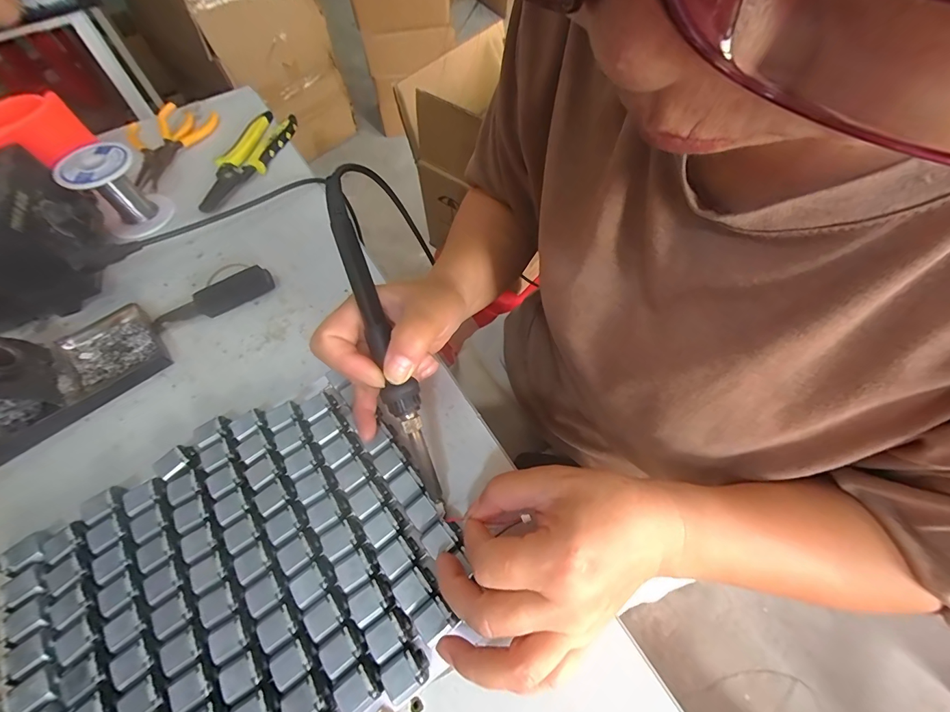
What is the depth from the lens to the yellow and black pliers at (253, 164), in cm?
45.0
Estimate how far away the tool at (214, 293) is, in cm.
34.9
